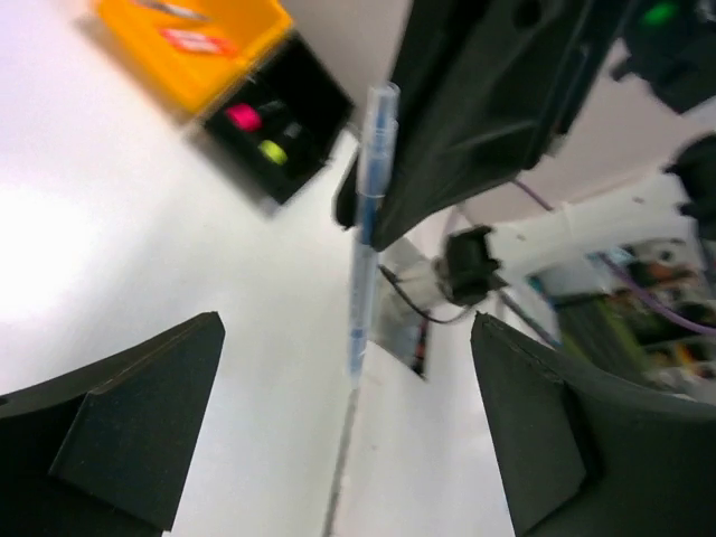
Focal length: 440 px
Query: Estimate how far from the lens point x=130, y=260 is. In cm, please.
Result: 36.0
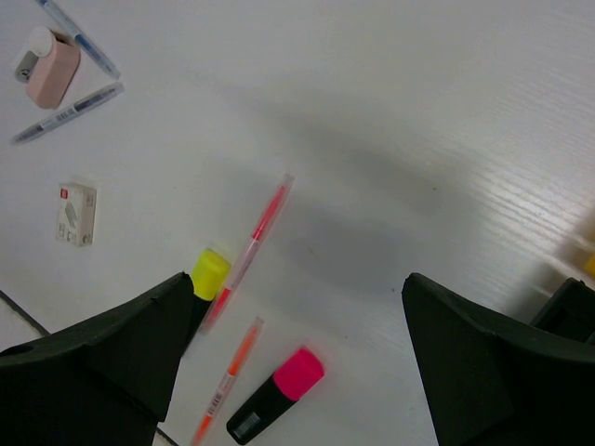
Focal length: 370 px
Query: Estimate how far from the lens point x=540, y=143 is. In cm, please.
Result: 21.0
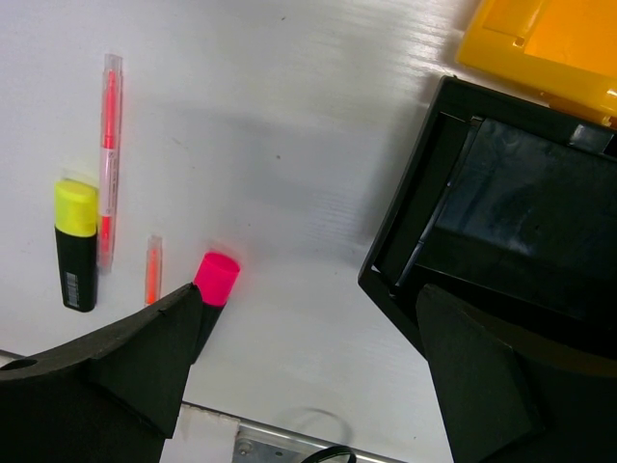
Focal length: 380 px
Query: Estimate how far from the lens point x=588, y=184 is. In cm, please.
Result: 20.8
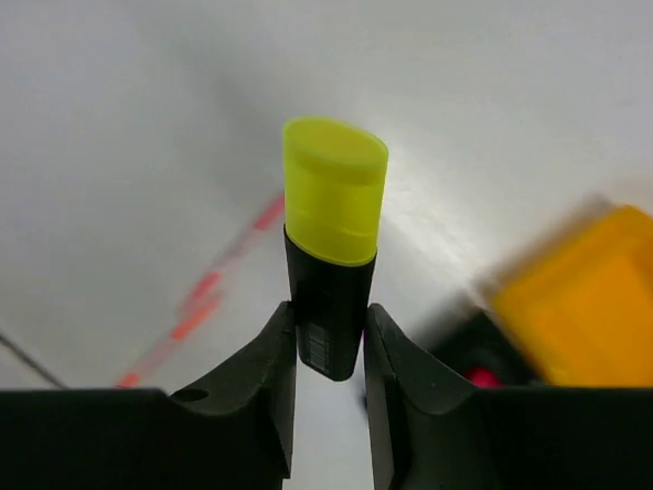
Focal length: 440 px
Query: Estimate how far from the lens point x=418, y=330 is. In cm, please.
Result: 35.3
